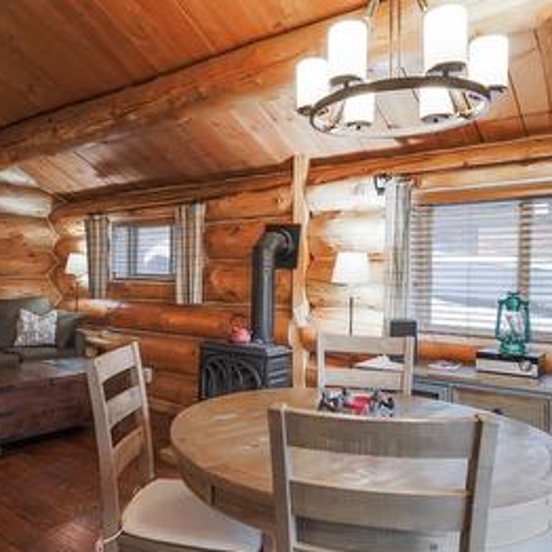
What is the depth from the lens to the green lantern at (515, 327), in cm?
309.1
